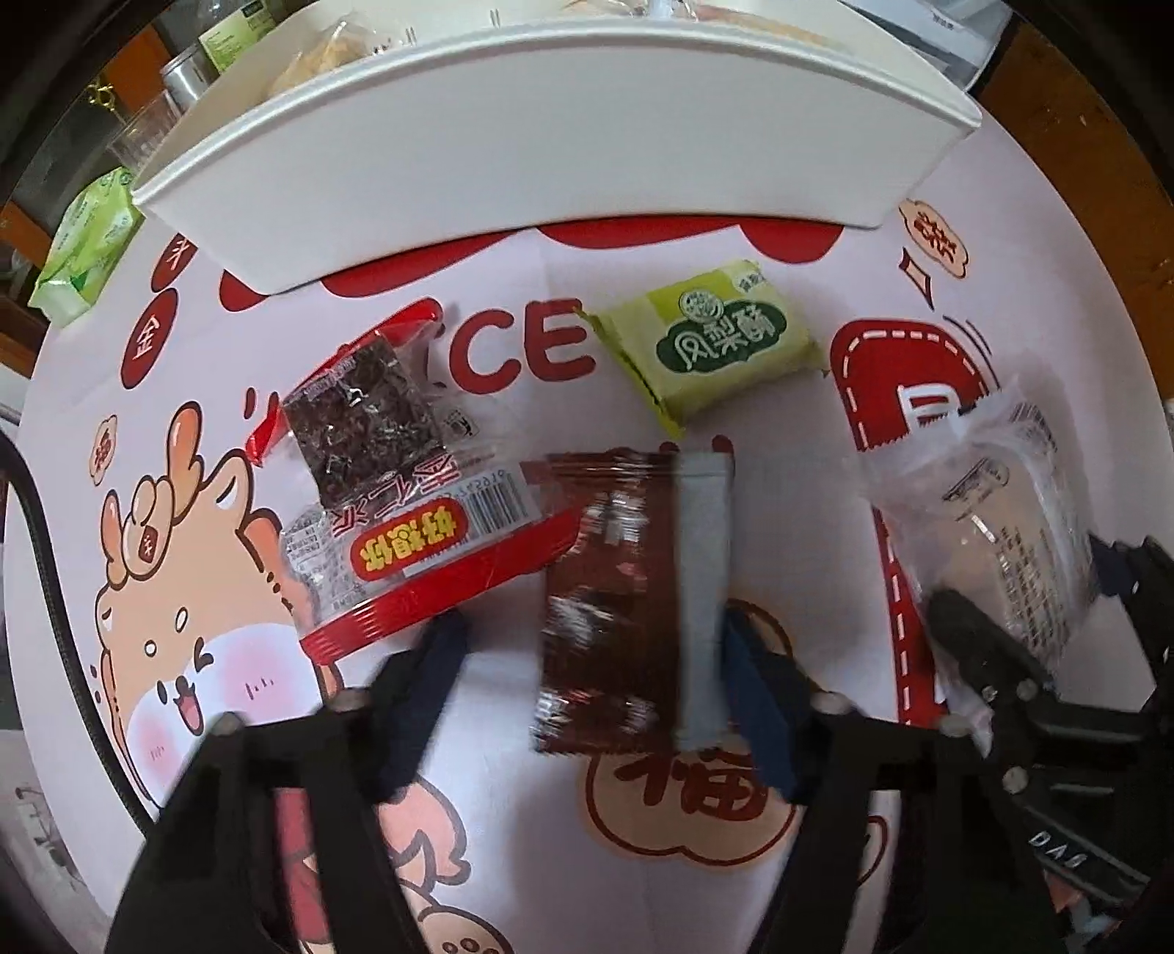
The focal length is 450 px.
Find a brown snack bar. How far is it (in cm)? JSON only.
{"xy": [609, 690], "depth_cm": 11.1}
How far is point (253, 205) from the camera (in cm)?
9.4
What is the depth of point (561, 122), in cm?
9.9
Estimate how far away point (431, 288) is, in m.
0.15
